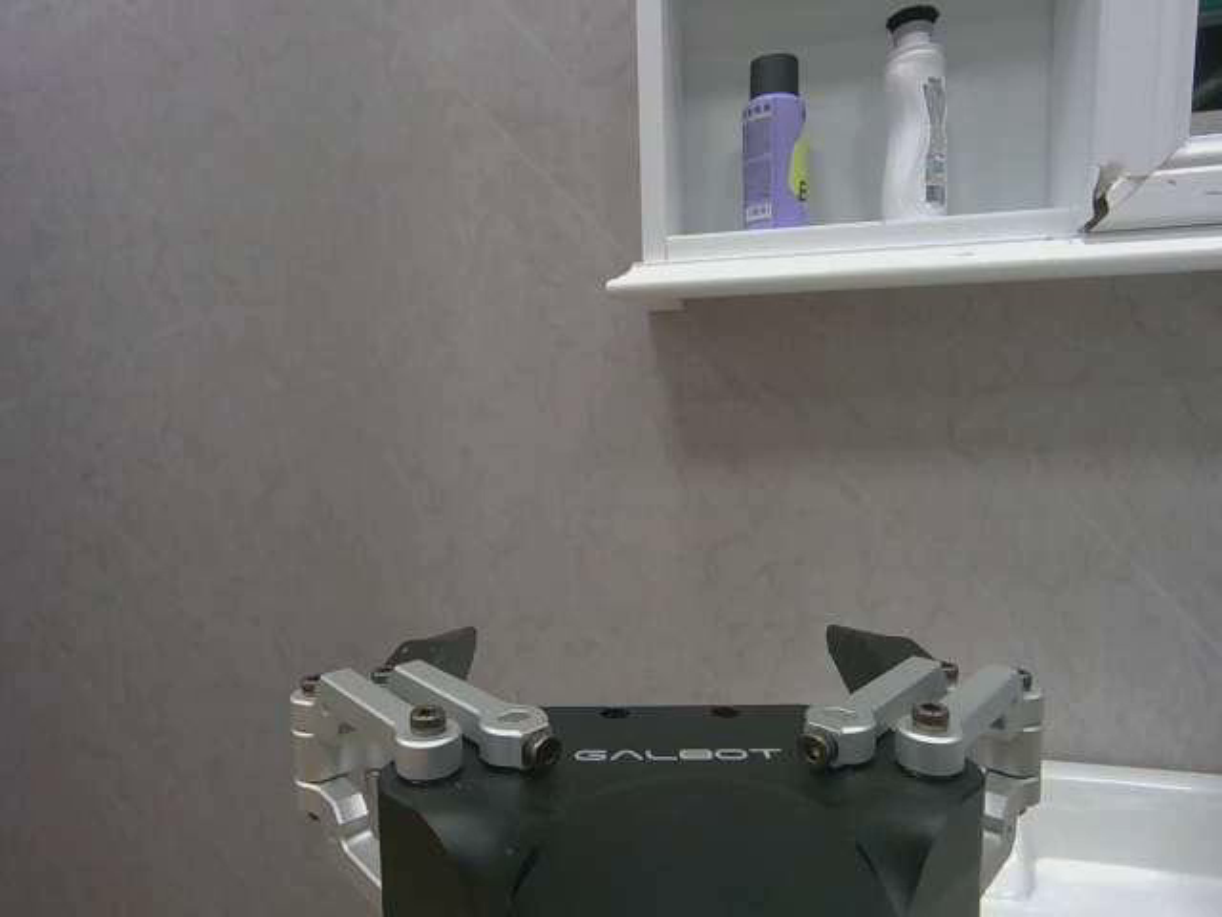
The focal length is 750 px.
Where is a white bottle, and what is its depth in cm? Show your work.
Location: (913, 180)
Edge pixels: (888, 112), (946, 112)
Apparent size = 946 - 888 = 58 px
Real size ~ 3.2 cm
Depth = focal length * real size / apparent size = 750 * 3.2 / 58 = 41.4 cm
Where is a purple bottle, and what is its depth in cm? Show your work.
Location: (774, 115)
Edge pixels: (776, 54), (776, 226)
Apparent size = 226 - 54 = 172 px
Real size ~ 9.9 cm
Depth = focal length * real size / apparent size = 750 * 9.9 / 172 = 43.2 cm
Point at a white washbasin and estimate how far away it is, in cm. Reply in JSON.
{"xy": [1121, 841], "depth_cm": 55.6}
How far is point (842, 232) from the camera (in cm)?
43.1
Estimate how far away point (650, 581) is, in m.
0.654
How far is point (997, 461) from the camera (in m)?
0.571
